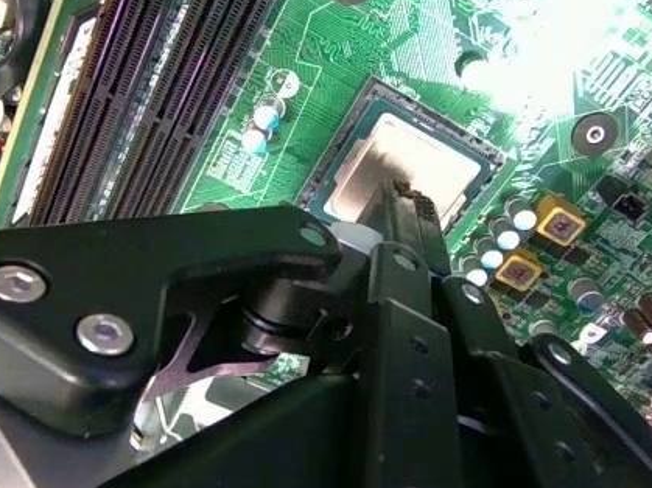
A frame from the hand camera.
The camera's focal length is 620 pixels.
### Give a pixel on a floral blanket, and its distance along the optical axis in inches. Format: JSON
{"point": null, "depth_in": null}

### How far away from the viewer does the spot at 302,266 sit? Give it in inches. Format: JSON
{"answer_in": 4.2}

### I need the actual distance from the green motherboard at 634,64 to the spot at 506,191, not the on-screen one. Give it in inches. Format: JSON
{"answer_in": 1.8}

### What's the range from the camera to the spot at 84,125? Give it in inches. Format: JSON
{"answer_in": 6.2}

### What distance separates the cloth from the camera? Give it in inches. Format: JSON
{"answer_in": null}

